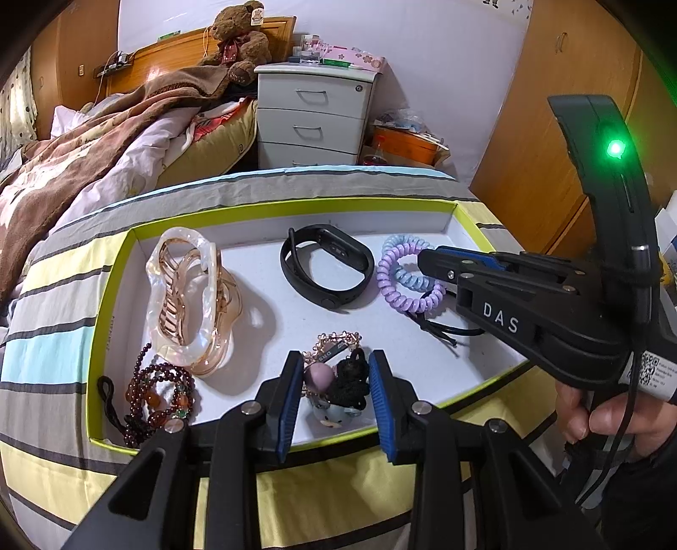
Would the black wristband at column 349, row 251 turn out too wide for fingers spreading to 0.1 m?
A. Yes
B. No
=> B. No
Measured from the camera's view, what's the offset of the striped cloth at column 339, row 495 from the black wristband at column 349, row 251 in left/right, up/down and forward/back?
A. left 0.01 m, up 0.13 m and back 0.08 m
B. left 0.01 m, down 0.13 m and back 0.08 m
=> B. left 0.01 m, down 0.13 m and back 0.08 m
